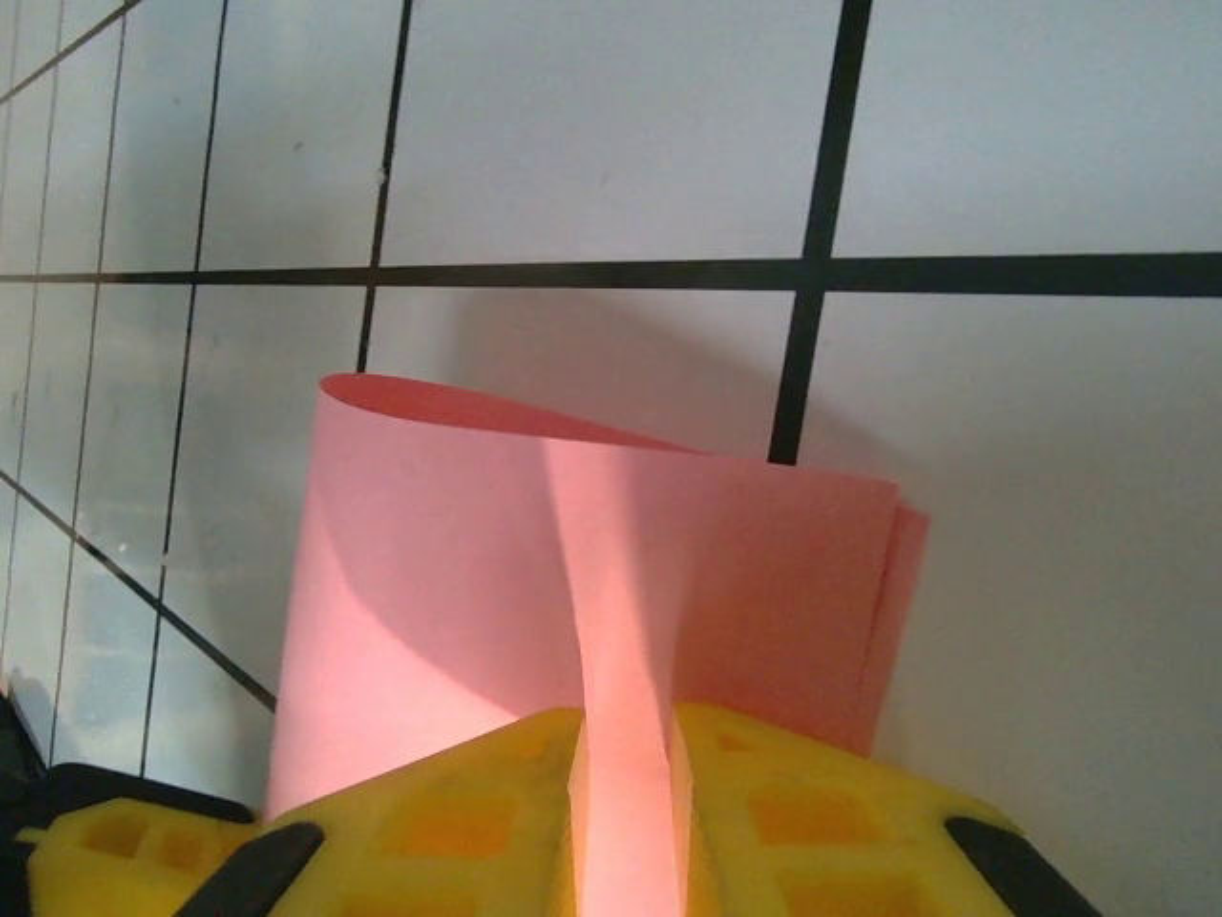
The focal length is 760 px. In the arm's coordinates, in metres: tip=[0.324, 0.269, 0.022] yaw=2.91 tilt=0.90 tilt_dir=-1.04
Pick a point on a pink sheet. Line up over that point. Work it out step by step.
Pink sheet: pixel (506, 562)
Spot straight below the gripper: (635, 742)
Error right in the picture ≈ -0.014 m
Error up in the picture ≈ 0.022 m
Picture right, in the arm's axes = (cos(yaw), sin(yaw)) = (cos(2.91), sin(2.91)) = (-0.973, 0.230)
Picture up, in the arm's axes = (-sin(yaw), cos(yaw)) = (-0.230, -0.973)
Move = error right · picture right + error up · picture up = -0.014 · (-0.973, 0.230) + 0.022 · (-0.230, -0.973) = (0.009, -0.025) m
Target = tip + move = (0.324, 0.269) + (0.009, -0.025) = (0.333, 0.244) m
Distance to move = √(0.009² + (-0.025)²) = 0.027 m
Lined up before the move (within 0.02 m)? 0.027 ≥ 0.02, so no
